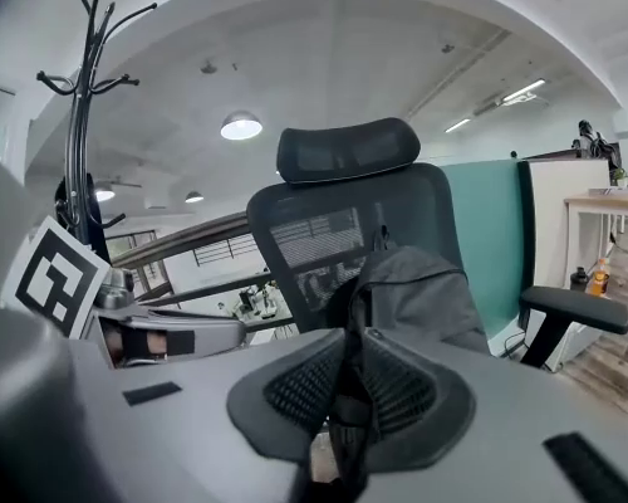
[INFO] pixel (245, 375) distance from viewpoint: 0.063 metres
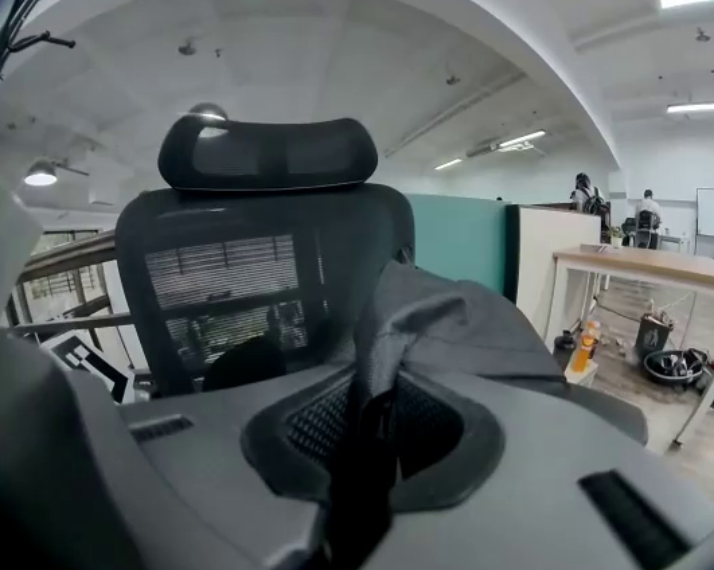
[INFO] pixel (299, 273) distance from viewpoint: 0.313 metres
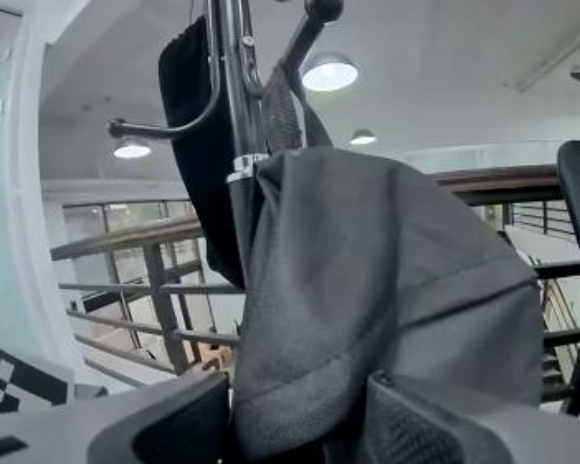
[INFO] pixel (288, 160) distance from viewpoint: 0.119 metres
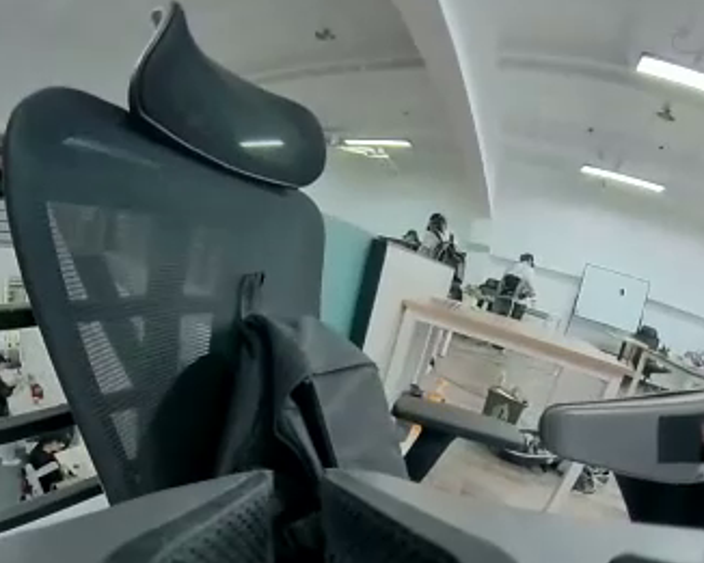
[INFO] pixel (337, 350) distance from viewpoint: 0.380 metres
